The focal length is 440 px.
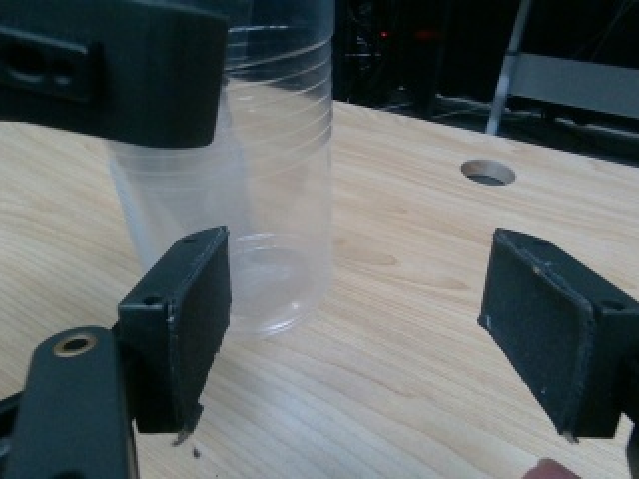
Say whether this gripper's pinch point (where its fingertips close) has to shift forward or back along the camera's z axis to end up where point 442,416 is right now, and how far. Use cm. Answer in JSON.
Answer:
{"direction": "forward", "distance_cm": 10.2}

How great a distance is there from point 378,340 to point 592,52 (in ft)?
5.76

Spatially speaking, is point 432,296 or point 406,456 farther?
point 432,296

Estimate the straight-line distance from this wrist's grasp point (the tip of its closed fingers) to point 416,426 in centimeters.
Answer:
13.5

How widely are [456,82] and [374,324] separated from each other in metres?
2.08

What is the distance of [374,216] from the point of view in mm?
349

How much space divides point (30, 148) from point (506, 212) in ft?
1.51

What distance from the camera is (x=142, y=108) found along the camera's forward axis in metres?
0.07

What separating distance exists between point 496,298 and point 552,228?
28.1 cm

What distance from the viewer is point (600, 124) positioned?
1863 millimetres

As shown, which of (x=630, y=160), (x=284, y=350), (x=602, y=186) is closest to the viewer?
(x=284, y=350)

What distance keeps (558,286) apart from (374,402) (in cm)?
16.5

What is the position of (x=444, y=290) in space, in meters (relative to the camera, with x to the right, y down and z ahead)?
(0.082, 0.033, 0.285)

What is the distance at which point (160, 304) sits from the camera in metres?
0.07

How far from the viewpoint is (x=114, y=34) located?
2.56 inches

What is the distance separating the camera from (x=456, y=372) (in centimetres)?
23.5

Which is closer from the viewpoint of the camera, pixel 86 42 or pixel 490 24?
pixel 86 42

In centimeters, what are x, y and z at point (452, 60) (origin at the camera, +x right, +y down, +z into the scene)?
(61.9, -83.3, 202.3)

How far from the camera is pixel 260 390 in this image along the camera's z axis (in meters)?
0.23

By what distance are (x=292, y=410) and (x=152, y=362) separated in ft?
0.53

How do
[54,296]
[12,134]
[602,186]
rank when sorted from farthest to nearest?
[12,134]
[602,186]
[54,296]

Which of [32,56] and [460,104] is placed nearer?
[32,56]

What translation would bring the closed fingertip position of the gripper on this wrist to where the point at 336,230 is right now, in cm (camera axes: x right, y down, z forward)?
(0.5, -1.3, 22.1)

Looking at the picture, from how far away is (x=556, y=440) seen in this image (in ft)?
0.68

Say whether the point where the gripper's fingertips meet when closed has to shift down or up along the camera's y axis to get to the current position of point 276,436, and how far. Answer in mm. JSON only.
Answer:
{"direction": "down", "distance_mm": 87}

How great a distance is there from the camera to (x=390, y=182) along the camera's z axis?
1.289 ft

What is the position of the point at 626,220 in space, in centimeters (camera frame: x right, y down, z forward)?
(24.7, -1.5, 35.1)
